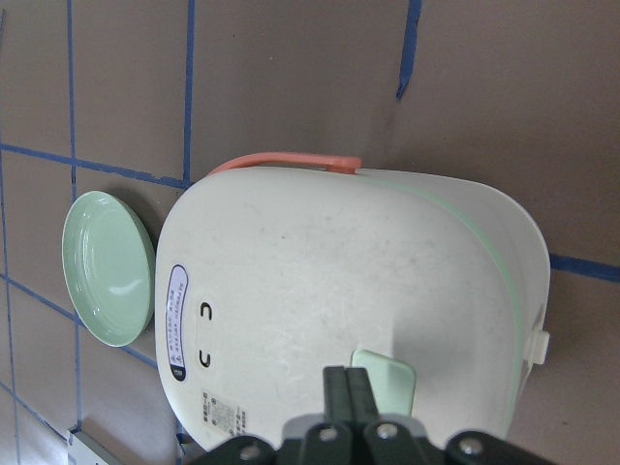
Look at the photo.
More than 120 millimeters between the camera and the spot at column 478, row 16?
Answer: yes
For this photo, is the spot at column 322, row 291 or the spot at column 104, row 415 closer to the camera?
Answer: spot at column 322, row 291
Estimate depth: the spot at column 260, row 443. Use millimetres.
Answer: 111
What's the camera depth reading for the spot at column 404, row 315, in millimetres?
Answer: 159
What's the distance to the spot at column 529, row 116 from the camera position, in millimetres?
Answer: 291
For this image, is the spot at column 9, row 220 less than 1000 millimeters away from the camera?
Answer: yes
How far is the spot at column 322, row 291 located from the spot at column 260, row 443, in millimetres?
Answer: 72
